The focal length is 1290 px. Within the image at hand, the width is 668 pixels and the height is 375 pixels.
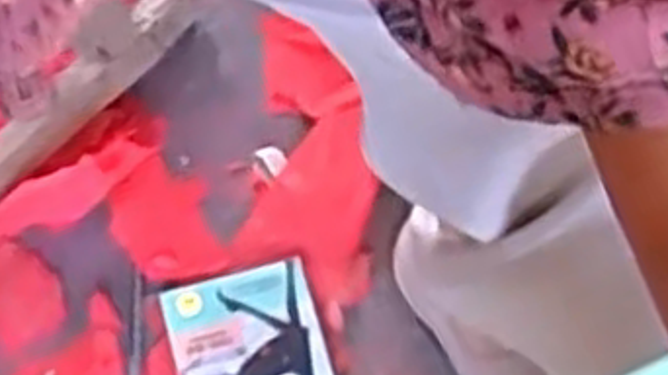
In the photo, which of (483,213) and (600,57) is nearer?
(600,57)

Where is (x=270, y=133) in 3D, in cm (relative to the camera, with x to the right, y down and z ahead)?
(-4.2, -3.5, 85.1)

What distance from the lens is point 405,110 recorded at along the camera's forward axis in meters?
0.487

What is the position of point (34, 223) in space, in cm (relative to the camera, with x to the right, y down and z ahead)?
(-19.4, 2.3, 82.7)

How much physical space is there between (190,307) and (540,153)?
0.404m

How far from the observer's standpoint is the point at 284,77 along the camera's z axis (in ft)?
2.843

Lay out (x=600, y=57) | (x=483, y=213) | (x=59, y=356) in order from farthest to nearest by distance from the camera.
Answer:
(x=59, y=356)
(x=483, y=213)
(x=600, y=57)

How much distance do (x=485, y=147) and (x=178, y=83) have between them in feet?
1.501

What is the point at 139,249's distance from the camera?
0.810m

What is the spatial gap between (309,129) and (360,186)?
0.051 m

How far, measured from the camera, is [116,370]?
788mm

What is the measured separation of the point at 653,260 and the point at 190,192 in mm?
540

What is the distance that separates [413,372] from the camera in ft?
2.672

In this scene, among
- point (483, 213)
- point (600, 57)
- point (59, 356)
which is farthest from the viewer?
point (59, 356)

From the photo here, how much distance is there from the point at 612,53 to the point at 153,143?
55.6cm

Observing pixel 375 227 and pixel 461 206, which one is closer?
pixel 461 206

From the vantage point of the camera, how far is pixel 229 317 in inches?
31.17

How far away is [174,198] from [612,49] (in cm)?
54.1

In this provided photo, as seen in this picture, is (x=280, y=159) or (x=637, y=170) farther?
(x=280, y=159)

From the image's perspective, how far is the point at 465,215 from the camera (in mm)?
486

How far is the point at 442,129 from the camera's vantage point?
1.538 feet

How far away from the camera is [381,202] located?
830mm

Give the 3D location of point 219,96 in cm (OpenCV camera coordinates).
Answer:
(-7.7, -6.1, 87.1)
